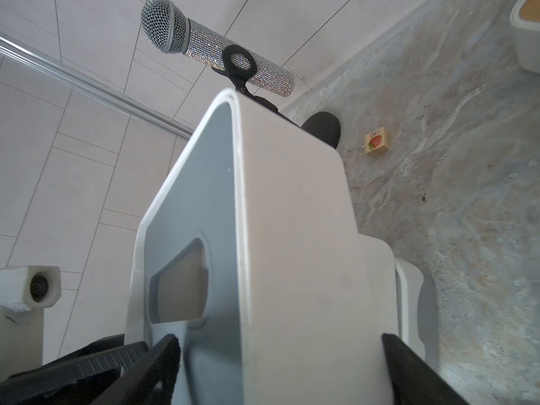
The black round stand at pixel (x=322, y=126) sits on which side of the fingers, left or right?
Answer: Right
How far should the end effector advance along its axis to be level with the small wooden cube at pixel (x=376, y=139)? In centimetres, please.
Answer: 28.7 centimetres
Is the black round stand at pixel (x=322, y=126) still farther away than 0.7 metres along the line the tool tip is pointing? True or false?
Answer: False
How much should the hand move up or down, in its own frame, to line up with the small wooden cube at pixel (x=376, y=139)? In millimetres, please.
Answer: Up 28 millimetres
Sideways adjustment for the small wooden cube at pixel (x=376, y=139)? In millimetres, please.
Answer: Right 142 millimetres
